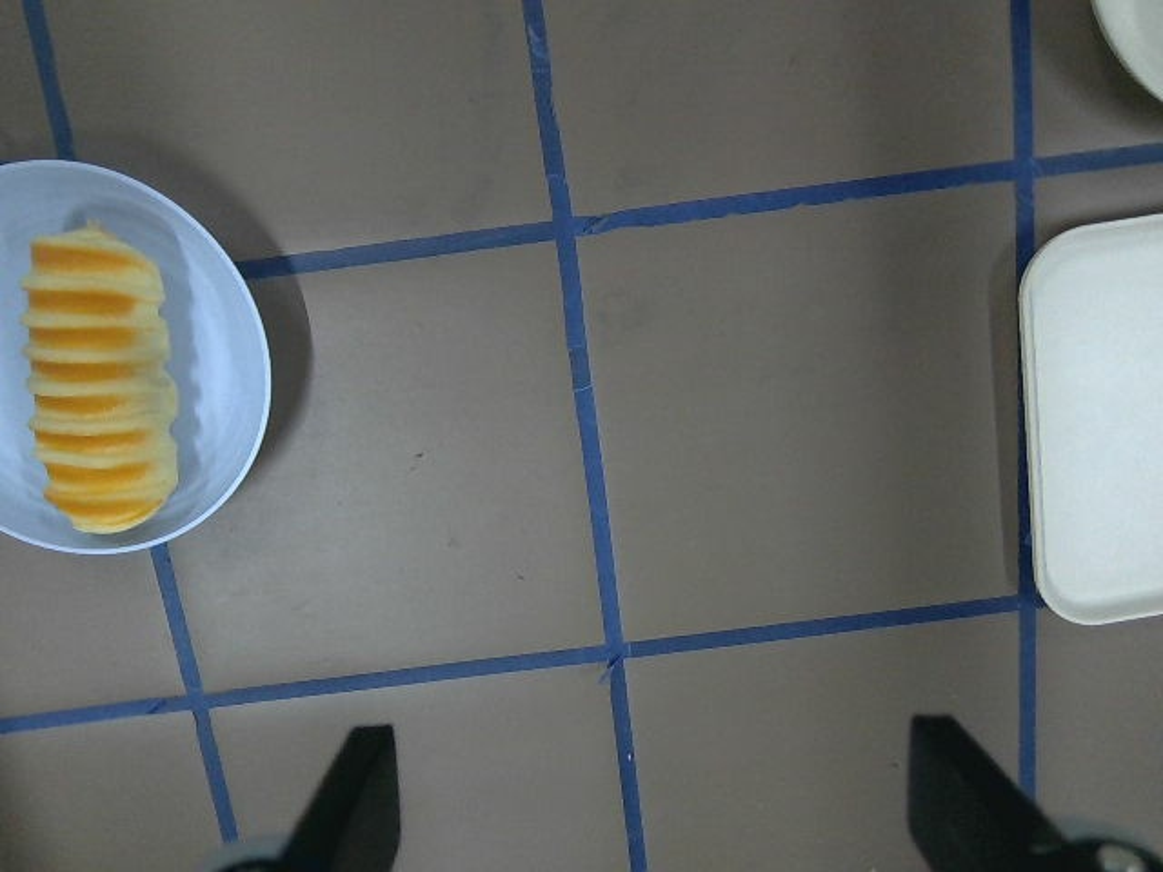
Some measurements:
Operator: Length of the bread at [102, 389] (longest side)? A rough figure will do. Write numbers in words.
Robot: fifteen centimetres
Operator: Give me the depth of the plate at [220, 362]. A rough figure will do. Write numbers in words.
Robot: forty-five centimetres
